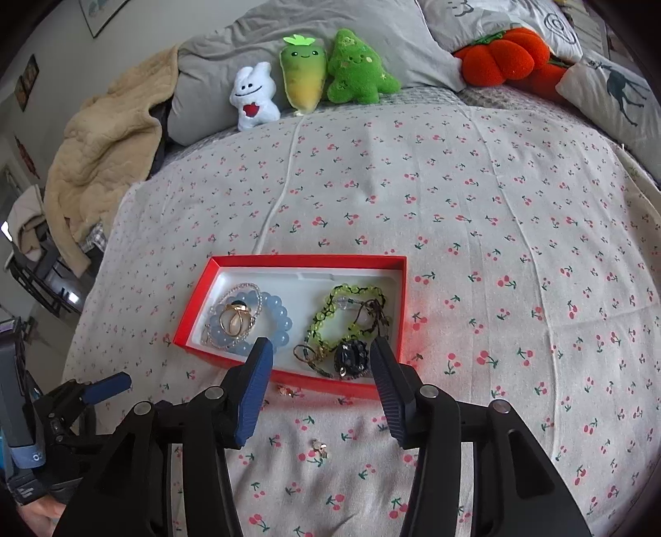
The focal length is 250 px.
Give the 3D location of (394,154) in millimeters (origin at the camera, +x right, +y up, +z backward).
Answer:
(98, 172, -311)

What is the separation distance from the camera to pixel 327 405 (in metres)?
0.18

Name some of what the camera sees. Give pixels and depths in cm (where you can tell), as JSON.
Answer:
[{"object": "deer-print cushion", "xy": [616, 91]}, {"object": "red box", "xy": [194, 306], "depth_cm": 21.0}, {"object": "blue bead bracelet", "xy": [281, 326]}, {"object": "beige blanket", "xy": [108, 136]}, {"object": "green bead bracelet", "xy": [331, 314]}, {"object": "orange pumpkin plush", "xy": [504, 54]}]

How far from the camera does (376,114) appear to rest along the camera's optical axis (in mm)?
349

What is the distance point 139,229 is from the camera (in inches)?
19.19

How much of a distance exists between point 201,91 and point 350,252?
0.73 m

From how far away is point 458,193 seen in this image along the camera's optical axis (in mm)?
264

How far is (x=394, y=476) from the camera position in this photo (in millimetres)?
132

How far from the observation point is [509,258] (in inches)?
7.63

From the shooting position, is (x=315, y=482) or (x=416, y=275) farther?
(x=416, y=275)

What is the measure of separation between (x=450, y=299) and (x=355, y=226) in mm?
122

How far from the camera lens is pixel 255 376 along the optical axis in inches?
3.42

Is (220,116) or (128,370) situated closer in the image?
(128,370)

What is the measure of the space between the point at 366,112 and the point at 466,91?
0.42m

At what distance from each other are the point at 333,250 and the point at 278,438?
185mm

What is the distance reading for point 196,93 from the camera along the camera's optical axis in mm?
555

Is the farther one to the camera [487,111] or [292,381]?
[487,111]

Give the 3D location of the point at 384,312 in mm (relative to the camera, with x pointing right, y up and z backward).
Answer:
(43, -23, -172)
